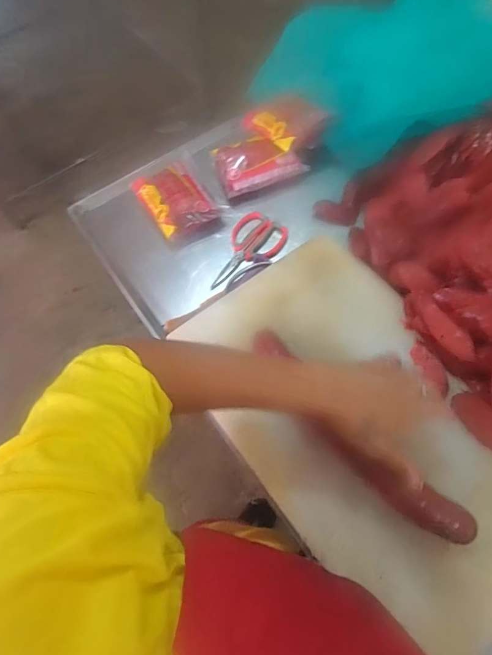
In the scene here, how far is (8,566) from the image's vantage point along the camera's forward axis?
0.529 feet

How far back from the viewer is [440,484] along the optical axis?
1.443 ft

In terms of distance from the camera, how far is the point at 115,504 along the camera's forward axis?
208 millimetres

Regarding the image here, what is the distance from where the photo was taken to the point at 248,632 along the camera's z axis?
8.52 inches

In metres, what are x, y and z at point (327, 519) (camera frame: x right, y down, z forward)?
(0.085, 0.197, 0.436)

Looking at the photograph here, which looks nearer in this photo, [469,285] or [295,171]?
[469,285]

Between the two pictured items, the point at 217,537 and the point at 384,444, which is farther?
the point at 384,444

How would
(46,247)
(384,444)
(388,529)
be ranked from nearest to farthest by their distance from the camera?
(384,444), (388,529), (46,247)

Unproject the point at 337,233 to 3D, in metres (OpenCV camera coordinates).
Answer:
(0.144, -0.154, 0.616)

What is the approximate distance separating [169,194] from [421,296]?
393 mm

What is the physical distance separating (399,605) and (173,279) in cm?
46.5

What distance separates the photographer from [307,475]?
0.45 metres

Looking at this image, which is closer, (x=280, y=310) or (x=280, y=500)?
(x=280, y=500)

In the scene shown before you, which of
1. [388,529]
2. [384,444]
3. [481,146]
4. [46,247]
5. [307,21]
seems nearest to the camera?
[384,444]

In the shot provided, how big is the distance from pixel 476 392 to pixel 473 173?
0.932 ft

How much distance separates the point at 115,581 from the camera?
0.18 metres

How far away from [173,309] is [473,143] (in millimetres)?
480

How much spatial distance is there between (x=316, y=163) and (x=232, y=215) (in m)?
0.18

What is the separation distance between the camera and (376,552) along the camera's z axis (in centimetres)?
43.1

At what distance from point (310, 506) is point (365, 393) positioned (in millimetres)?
151

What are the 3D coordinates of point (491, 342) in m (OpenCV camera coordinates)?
(0.280, 0.014, 0.458)

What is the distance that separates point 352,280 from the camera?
1.803ft

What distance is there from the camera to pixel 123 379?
0.993ft
